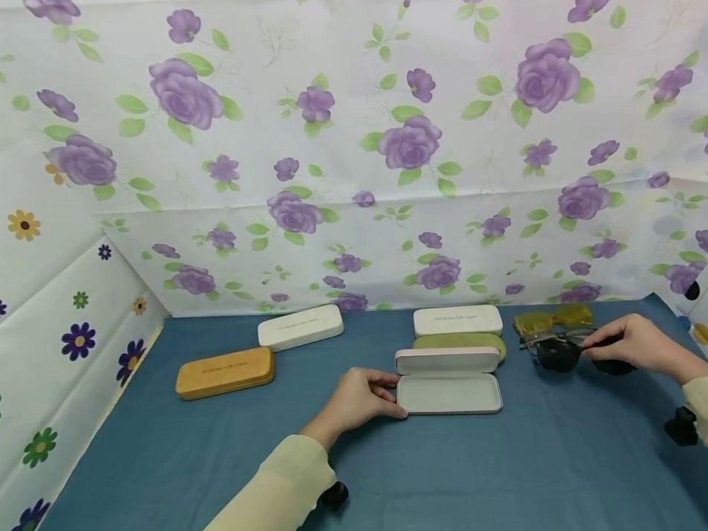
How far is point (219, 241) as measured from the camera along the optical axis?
24.77 inches

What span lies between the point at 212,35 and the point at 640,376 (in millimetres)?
810

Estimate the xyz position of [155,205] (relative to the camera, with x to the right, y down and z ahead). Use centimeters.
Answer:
(-30.0, -10.1, 58.5)

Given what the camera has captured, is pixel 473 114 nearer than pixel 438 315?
Yes

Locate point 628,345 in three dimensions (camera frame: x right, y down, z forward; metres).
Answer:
(0.381, 0.123, 0.479)

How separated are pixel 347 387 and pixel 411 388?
0.123m

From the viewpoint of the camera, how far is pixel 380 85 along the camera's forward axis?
0.459 m

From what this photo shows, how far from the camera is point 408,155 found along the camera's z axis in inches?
20.37

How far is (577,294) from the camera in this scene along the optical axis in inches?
27.42

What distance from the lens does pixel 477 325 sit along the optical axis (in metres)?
0.654

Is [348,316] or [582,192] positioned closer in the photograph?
[582,192]

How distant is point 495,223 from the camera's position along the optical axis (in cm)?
58.4

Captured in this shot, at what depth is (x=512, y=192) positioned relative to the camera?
21.43 inches

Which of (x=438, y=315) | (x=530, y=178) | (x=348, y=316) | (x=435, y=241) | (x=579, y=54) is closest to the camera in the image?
(x=579, y=54)

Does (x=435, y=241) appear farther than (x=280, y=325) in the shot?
No

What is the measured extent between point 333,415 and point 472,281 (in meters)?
0.360

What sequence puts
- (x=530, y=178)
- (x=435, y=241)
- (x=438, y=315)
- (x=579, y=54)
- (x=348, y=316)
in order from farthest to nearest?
(x=348, y=316) > (x=438, y=315) > (x=435, y=241) > (x=530, y=178) > (x=579, y=54)

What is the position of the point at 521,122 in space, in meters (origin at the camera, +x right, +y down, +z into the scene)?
(0.224, -0.213, 0.476)

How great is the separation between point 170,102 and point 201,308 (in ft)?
1.459

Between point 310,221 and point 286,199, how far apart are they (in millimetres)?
53

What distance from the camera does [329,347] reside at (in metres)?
0.694

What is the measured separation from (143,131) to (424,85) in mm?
372

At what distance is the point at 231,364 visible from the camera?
0.664 meters
